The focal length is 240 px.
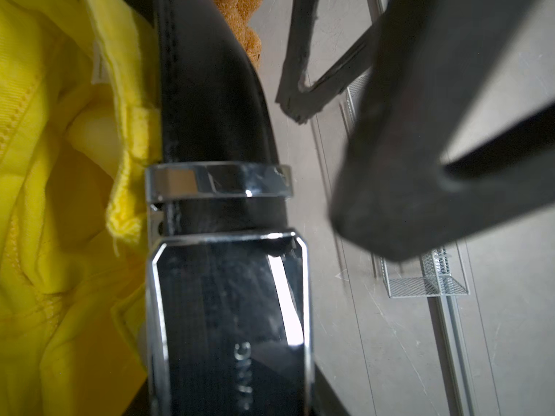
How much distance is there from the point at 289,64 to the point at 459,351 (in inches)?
29.41

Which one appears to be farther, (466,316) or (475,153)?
(466,316)

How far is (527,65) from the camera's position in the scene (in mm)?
607

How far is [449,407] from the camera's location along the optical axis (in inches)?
25.60

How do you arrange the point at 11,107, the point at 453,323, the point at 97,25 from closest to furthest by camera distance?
the point at 97,25 → the point at 11,107 → the point at 453,323

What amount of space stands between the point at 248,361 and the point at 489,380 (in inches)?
32.34

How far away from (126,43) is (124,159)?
0.033 metres

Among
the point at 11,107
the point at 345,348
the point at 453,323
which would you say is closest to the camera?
the point at 11,107

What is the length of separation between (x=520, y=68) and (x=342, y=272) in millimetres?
549

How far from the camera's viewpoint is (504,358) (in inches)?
24.79

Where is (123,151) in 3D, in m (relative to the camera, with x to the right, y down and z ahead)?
(-0.042, -0.014, 0.061)

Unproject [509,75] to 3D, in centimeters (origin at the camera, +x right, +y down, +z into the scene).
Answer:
(48.0, -26.0, 61.1)

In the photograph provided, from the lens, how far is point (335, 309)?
676 mm

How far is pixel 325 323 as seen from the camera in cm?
68.0

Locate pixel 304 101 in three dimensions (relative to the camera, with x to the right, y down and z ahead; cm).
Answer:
(1.1, -4.5, 11.4)

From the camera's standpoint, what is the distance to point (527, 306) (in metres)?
0.621

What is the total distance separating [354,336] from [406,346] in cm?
11.9

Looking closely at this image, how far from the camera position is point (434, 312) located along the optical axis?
648 millimetres

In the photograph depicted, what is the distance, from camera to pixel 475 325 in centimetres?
63.5

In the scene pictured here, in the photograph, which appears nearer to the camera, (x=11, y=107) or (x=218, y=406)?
(x=218, y=406)

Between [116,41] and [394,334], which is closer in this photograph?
[116,41]

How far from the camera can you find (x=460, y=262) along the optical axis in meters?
0.538

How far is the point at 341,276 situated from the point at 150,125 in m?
0.666
